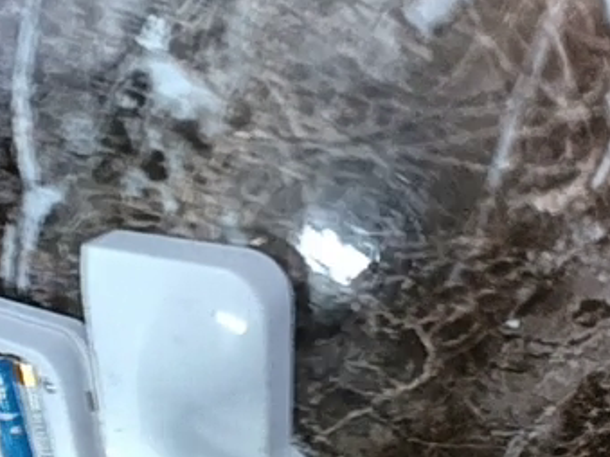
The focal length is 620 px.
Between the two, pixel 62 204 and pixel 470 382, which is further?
pixel 62 204

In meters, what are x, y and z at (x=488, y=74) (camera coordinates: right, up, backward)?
(0.025, 0.020, -0.079)

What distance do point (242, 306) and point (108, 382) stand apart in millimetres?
35

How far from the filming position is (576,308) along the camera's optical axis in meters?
0.08

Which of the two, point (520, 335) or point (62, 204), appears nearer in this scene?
point (520, 335)

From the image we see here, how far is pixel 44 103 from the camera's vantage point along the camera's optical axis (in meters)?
0.11

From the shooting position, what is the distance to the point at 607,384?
0.272ft

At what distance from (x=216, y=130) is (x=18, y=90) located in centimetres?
4.8

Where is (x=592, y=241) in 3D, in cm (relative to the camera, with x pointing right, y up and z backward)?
(4.0, -0.2, -7.9)

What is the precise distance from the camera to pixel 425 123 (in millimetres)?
84

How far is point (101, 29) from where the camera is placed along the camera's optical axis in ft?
0.33

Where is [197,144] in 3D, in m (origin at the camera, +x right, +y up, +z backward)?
(-0.018, 0.014, -0.100)

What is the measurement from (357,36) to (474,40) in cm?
1.7

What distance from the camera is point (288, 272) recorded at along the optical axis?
0.10 metres

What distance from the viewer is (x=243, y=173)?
9.8cm

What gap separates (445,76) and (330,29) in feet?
0.06

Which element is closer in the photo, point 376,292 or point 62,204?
point 376,292

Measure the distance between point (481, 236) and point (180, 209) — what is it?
0.166 feet

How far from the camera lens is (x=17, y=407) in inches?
4.56

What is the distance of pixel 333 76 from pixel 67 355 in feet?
0.24

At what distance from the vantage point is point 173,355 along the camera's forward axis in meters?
0.10
